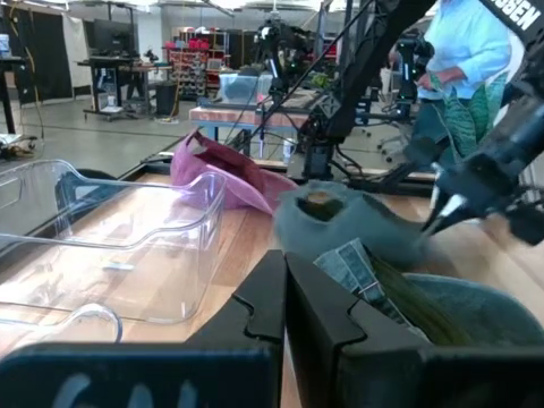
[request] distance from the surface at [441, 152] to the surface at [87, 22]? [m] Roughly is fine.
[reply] 5.0
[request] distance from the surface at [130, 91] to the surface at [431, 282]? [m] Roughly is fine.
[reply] 4.9
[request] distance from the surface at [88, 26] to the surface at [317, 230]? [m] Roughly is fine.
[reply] 5.0
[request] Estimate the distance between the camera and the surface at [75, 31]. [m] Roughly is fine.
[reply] 4.3
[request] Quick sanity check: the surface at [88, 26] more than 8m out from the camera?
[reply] No.
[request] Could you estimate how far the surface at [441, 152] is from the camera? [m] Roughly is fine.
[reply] 0.5
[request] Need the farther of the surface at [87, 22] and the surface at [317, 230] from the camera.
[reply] surface at [87, 22]
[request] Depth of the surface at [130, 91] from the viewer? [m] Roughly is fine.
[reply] 4.6
